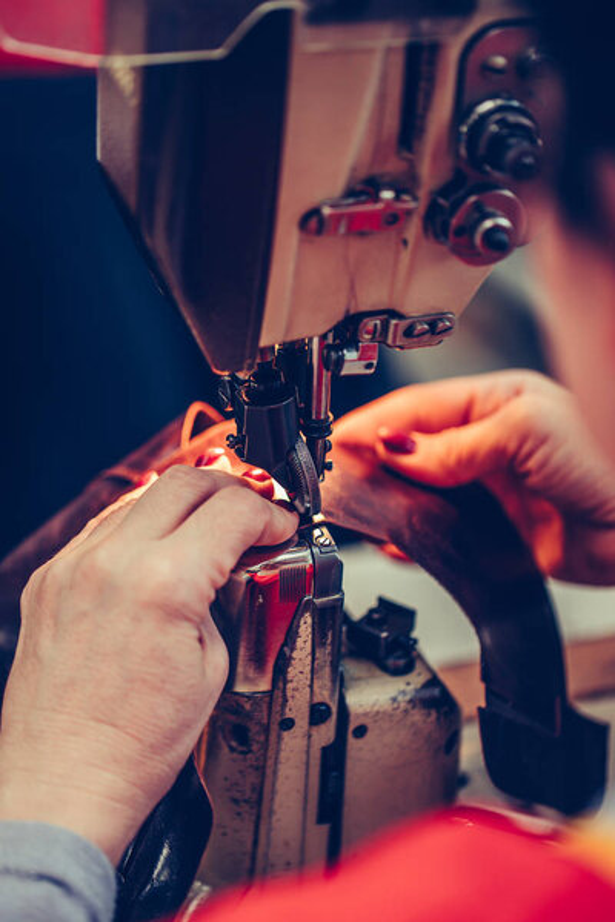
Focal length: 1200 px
Tell me if the machine dial at (478, 223) is beyond 60 centimetres from the camera. no
Which is nearer to us in this shot, the round black knob at (501, 140) or the point at (614, 475)? the round black knob at (501, 140)
How far off is the point at (383, 23) from whoever took this picture? ~39 centimetres
how far away is the point at (597, 23) from the camera in this shot ~38 centimetres
From this vantage point, how far off is the point at (76, 572)? ~44 centimetres
The round black knob at (501, 140) to the machine dial at (478, 223), how far? ~3 centimetres
